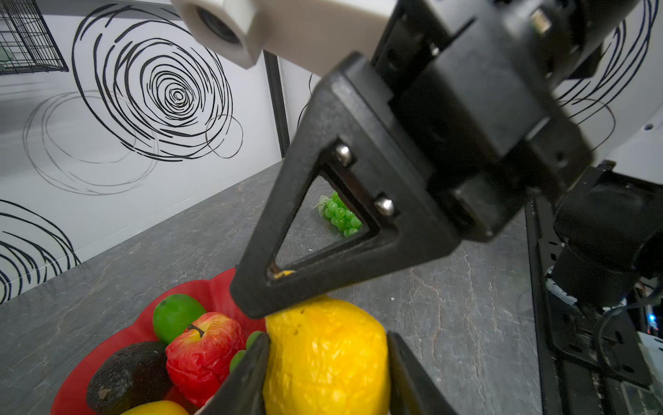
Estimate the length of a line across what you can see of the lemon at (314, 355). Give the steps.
True size ≈ 4.0 cm
Endpoints: (269, 355), (387, 355)
Size in the image = 387 - 269 = 118 px
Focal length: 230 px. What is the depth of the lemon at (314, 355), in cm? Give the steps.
Distance from the camera = focal length · true size / size in the image = 230 · 4.0 / 118 = 7.8 cm
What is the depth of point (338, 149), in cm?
7.6
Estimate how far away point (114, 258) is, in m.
0.455
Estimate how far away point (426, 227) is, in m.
0.074
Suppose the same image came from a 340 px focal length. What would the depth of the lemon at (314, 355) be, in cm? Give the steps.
Distance from the camera = focal length · true size / size in the image = 340 · 4.0 / 118 = 11.5 cm
